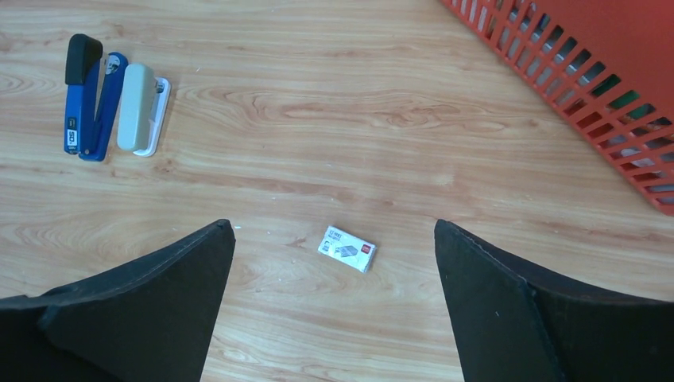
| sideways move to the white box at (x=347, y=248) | 0.8 in to the right |
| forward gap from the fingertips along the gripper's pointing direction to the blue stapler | 9.7 in |
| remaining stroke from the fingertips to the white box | 3.9 in |
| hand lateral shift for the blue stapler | 11.8 in to the left |
